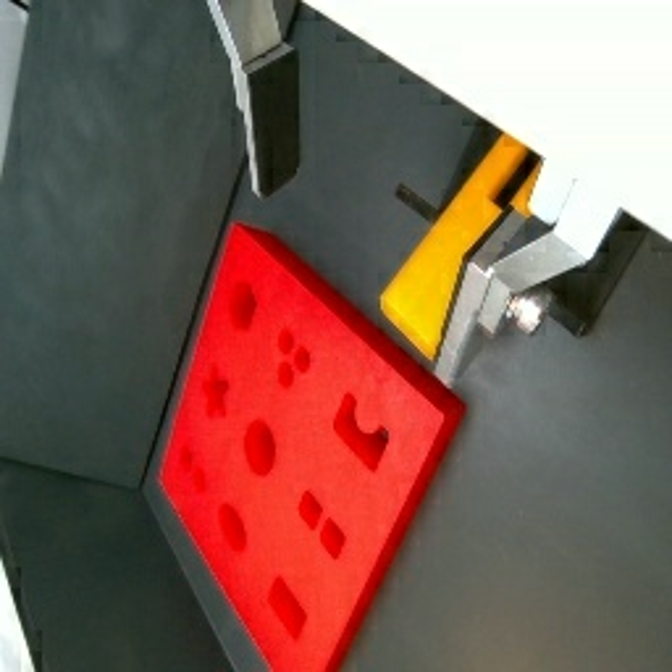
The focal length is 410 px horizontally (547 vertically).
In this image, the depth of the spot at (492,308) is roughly 11 centimetres.
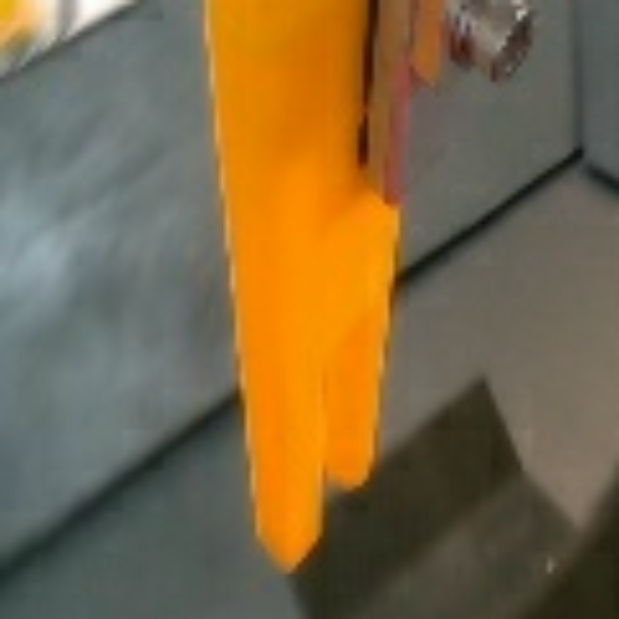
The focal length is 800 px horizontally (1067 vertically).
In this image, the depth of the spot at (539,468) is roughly 40 centimetres.
